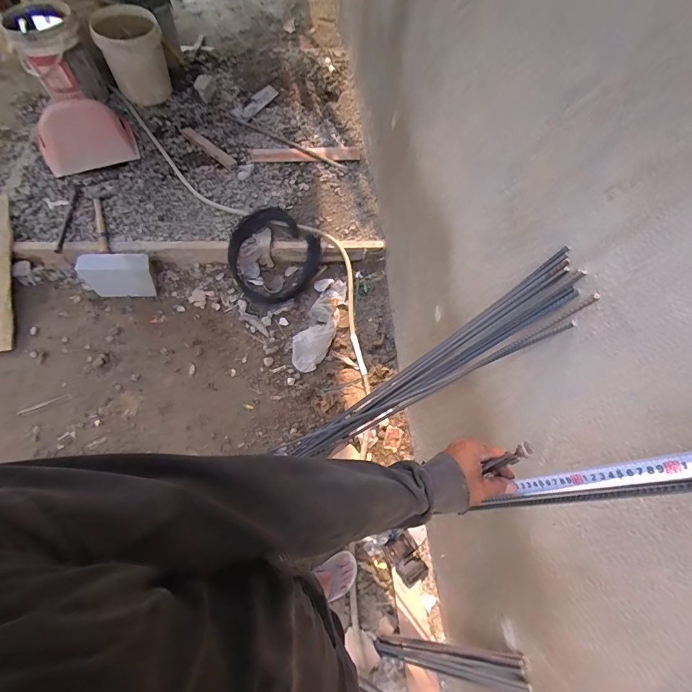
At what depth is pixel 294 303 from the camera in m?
1.783

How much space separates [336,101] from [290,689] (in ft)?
9.292

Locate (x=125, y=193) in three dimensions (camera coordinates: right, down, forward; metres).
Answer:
(-1.064, -0.736, 1.874)

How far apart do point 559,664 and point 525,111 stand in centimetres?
99.9

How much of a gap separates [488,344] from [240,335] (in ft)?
3.973

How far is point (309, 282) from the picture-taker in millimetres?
1841

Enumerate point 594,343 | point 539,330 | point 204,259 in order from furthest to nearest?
1. point 204,259
2. point 539,330
3. point 594,343

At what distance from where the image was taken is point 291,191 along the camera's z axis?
2043 mm

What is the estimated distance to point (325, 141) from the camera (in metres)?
2.278

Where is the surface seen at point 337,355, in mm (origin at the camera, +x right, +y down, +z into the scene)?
(-35, 41, 1692)

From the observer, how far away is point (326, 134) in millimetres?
2330

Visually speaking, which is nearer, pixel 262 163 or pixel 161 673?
pixel 161 673

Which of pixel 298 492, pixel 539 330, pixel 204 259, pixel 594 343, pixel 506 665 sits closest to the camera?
pixel 298 492

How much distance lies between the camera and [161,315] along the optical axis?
1.713 m

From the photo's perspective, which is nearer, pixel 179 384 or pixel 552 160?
pixel 552 160

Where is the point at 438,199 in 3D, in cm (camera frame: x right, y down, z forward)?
(28.7, -45.4, 120.3)

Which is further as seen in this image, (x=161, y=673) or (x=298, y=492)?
(x=298, y=492)

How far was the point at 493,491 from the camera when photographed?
1.655 feet

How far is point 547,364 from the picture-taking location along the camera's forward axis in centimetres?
67.2

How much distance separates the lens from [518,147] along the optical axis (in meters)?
0.748

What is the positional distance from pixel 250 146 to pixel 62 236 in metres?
1.091

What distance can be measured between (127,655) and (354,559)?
128.4cm

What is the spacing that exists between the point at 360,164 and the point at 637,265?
1.926 metres
